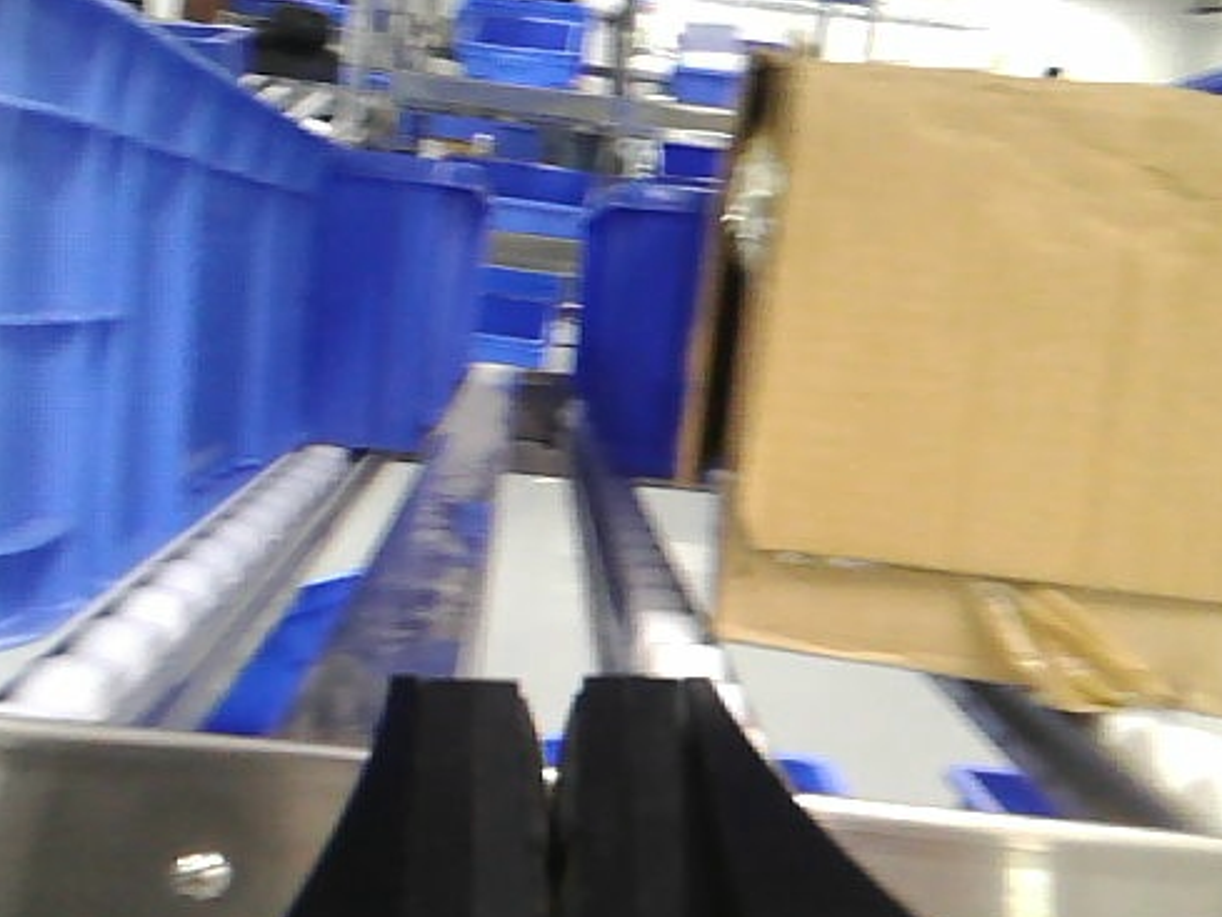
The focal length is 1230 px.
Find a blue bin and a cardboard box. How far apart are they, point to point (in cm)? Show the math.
Blue bin: pixel (28, 298), depth ≈ 31.8 cm
Cardboard box: pixel (1050, 351), depth ≈ 40.2 cm
Offset across the image ≈ 29.6 cm
Depth offset = 40.2 - 31.8 = 8.4 cm
Total distance = √(offset across the image² + depth offset²) = √(29.6² + 8.4²) = 30.8 cm
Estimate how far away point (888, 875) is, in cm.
24.7
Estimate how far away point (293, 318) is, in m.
0.655
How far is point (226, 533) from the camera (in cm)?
49.9
